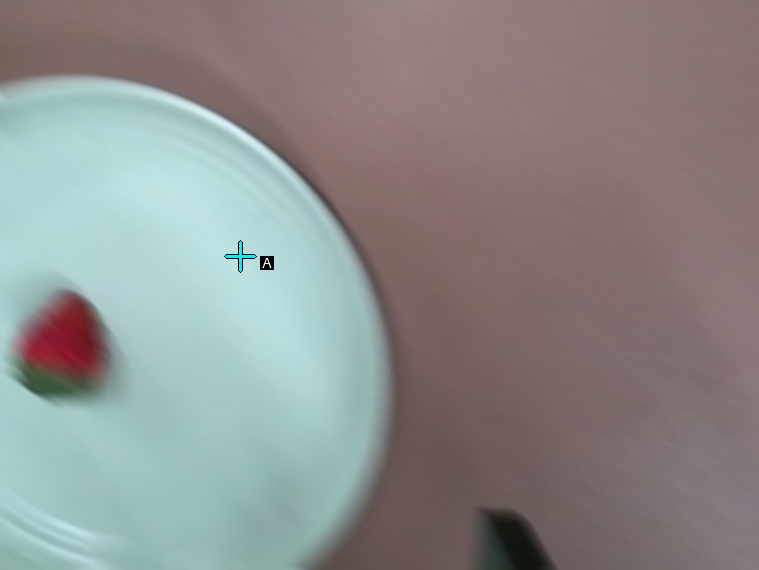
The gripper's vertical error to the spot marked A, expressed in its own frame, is 4.7 cm up.
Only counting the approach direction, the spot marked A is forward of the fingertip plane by 13.5 cm.
